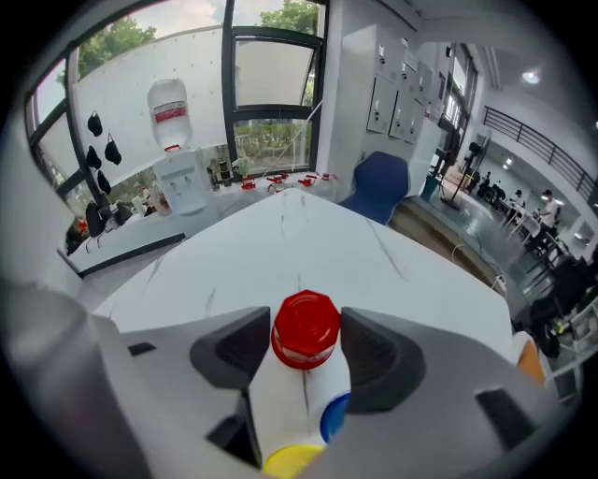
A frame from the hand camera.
Prompt: quick check: the spot at pixel (x=388, y=257) or the spot at pixel (x=256, y=344) closer to cam?
Response: the spot at pixel (x=256, y=344)

Prompt: Depth estimate for the spot at pixel (x=242, y=297), please. No need to be exact. Spell it out.
Response: one hundred seventy-eight millimetres

Prompt: Next, the distance between the spot at pixel (x=309, y=132) and the spot at pixel (x=259, y=297). No need to be exact. Spell it out.
Response: one thousand eight hundred four millimetres

Prompt: Find out if the spot at pixel (x=259, y=297) is farther than 400 millimetres from the camera
Answer yes or no.
Response: no

